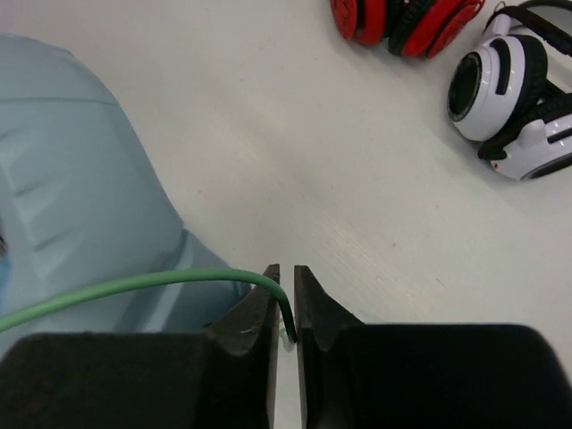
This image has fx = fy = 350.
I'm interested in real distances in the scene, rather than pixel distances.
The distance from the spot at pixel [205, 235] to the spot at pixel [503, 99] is 32 cm.
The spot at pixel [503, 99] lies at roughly 31 cm from the camera.
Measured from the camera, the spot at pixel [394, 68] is 40 cm away.
